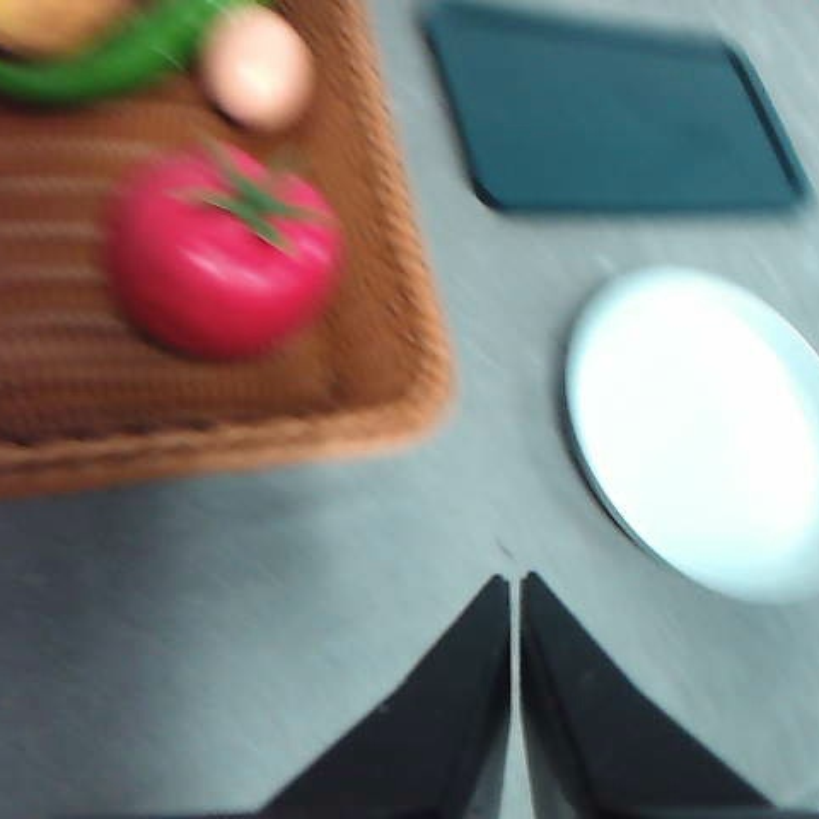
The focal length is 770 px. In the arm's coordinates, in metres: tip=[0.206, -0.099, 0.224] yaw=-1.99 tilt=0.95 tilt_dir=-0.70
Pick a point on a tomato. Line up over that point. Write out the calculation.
Tomato: pixel (219, 251)
Going straight down, the gripper lands at: (318, 760)
Offset right in the picture ≈ -0.067 m
Offset up in the picture ≈ 0.148 m
Picture right, in the arm's axes = (cos(yaw), sin(yaw)) = (cos(-1.99), sin(-1.99)) = (-0.407, -0.913)
Picture up, in the arm's axes = (-sin(yaw), cos(yaw)) = (0.913, -0.407)
Move = offset right × picture right + offset up × picture up = -0.067 × (-0.407, -0.913) + 0.148 × (0.913, -0.407) = (0.162, 0.001) m
Target = tip + move = (0.206, -0.099) + (0.162, 0.001) = (0.368, -0.098) m
Length of the move = √(0.162² + 0.001²) = 0.162 m
Lined up before moving (within 0.02 m)? 0.162 ≥ 0.02, so no
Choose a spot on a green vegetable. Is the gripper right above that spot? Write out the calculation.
Green vegetable: pixel (110, 62)
Going straight down, the gripper lands at: (318, 760)
Offset right in the picture ≈ -0.132 m
Offset up in the picture ≈ 0.264 m
Picture right, in the arm's axes = (cos(yaw), sin(yaw)) = (cos(-1.99), sin(-1.99)) = (-0.407, -0.913)
Picture up, in the arm's axes = (-sin(yaw), cos(yaw)) = (0.913, -0.407)
Move = offset right × picture right + offset up × picture up = -0.132 × (-0.407, -0.913) + 0.264 × (0.913, -0.407) = (0.295, 0.013) m
Target = tip + move = (0.206, -0.099) + (0.295, 0.013) = (0.501, -0.086) m
Length of the move = √(0.295² + 0.013²) = 0.295 m
Lined up (within 0.02 m)? 0.295 ≥ 0.02, so no
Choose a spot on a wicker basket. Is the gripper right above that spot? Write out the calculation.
Wicker basket: pixel (405, 342)
Going straight down, the gripper lands at: (318, 760)
Offset right in the picture ≈ 0.005 m
Offset up in the picture ≈ 0.147 m
Picture right, in the arm's axes = (cos(yaw), sin(yaw)) = (cos(-1.99), sin(-1.99)) = (-0.407, -0.913)
Picture up, in the arm's axes = (-sin(yaw), cos(yaw)) = (0.913, -0.407)
Move = offset right × picture right + offset up × picture up = 0.005 × (-0.407, -0.913) + 0.147 × (0.913, -0.407) = (0.132, -0.064) m
Target = tip + move = (0.206, -0.099) + (0.132, -0.064) = (0.338, -0.163) m
Length of the move = √(0.132² + (-0.064)²) = 0.147 m
Lined up (within 0.02 m)? 0.147 ≥ 0.02, so no
